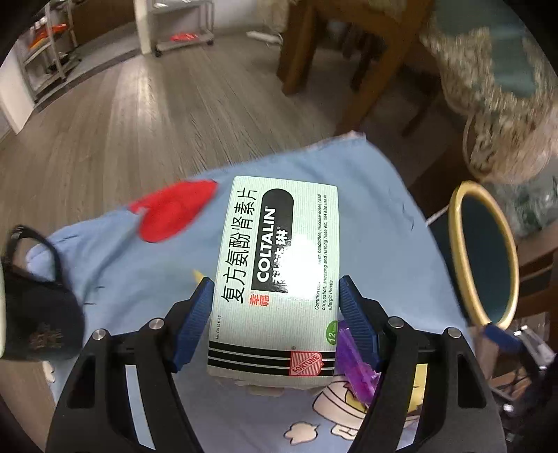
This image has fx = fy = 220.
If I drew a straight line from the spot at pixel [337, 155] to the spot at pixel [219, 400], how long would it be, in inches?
Roughly 11 inches in a straight line.
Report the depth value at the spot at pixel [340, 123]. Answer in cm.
52 centimeters from the camera.
